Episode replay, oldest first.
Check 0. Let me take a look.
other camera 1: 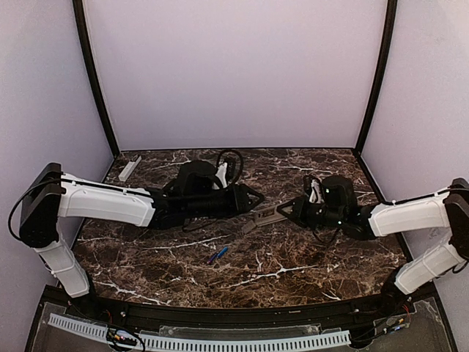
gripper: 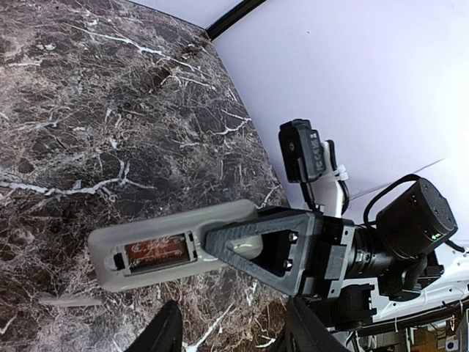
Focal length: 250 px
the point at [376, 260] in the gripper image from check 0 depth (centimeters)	20.4
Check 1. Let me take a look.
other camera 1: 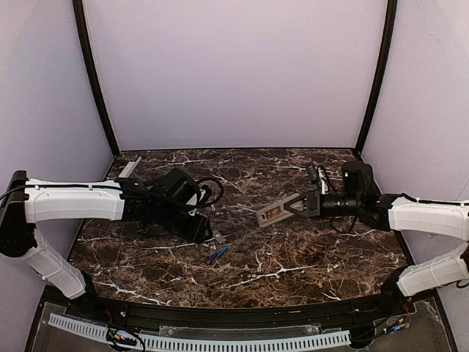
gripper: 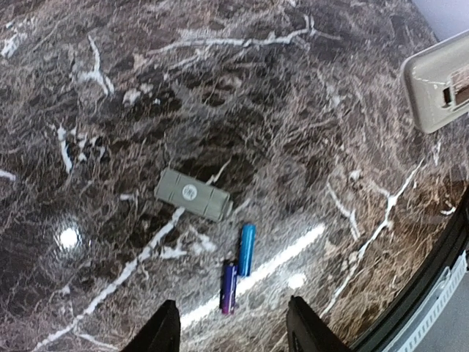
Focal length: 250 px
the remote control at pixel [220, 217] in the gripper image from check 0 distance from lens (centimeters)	18.5
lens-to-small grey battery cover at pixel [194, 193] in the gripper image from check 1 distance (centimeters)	19.3
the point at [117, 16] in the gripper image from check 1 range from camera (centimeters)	19.6
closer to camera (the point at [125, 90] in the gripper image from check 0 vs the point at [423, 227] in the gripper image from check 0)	point at [423, 227] in the gripper image from check 0
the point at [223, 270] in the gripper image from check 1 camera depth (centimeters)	19.4
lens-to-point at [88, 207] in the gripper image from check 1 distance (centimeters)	17.4
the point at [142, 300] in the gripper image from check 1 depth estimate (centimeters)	17.5
